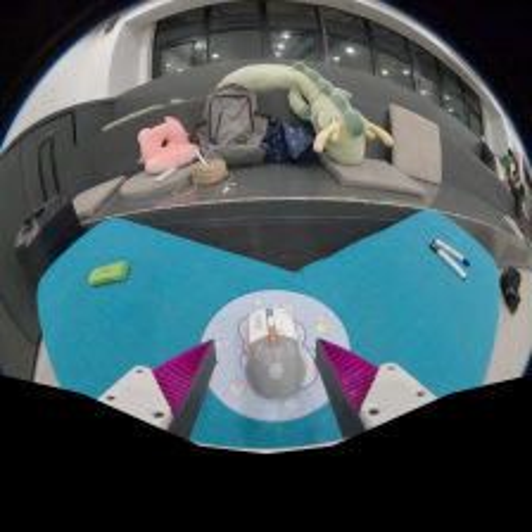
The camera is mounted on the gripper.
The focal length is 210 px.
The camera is 258 mm above the table.
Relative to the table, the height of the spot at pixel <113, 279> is 15 mm.
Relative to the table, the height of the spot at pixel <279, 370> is 39 mm.
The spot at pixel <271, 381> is 34 mm above the table.
